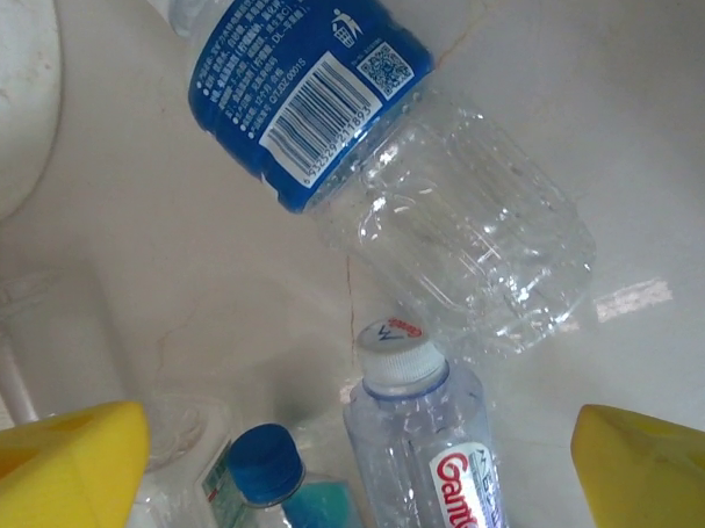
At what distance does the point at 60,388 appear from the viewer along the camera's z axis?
0.267 meters

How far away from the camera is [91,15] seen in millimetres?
182

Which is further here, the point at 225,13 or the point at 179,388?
the point at 179,388

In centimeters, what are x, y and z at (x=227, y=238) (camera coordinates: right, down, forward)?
(-5.6, -1.1, 20.4)

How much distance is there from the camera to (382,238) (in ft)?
0.605

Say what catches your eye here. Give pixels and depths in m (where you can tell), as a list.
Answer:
- clear blue-labelled bottle (368, 136)
- upright-looking white-capped bottle (432, 449): 0.155 m

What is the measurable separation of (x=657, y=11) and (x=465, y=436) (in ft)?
0.488

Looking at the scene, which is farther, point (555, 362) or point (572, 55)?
point (555, 362)

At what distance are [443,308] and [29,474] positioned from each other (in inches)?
5.94

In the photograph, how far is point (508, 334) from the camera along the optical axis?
18.7 cm

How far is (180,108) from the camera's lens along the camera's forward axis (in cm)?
18.7

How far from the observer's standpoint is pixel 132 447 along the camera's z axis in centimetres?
9.0

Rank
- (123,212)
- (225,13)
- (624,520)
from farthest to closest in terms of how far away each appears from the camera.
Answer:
(123,212) > (225,13) > (624,520)

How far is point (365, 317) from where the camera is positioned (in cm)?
20.1

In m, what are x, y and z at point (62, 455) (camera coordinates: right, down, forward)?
(-0.044, 0.029, 0.069)

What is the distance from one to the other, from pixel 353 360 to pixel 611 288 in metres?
0.111

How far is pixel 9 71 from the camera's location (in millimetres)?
167

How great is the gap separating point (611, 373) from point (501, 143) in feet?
0.338
